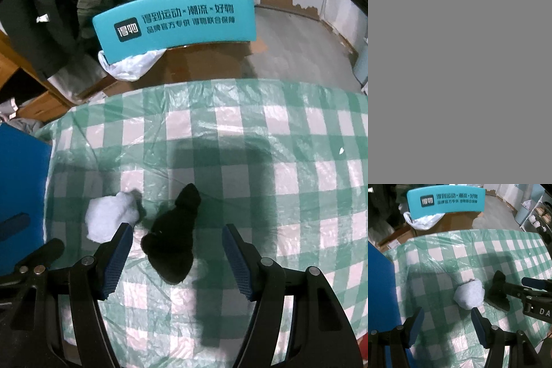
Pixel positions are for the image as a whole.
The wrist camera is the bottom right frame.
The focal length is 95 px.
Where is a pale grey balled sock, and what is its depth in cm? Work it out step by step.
Pixel: (469, 295)
Edges: (457, 304), (483, 287)
Size in the image = sqrt((483 - 457)^2 + (304 - 287)^2) = 31 px
Actual size ≈ 5.7 cm
Distance from the camera = focal length * actual size / size in the image = 95 * 5.7 / 31 = 17.5 cm
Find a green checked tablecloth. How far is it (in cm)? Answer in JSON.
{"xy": [447, 260], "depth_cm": 21.0}
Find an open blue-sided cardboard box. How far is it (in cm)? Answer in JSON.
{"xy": [376, 291], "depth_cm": 11.5}
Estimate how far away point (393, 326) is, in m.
0.136
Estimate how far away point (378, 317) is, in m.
0.103
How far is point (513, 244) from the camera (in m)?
0.232
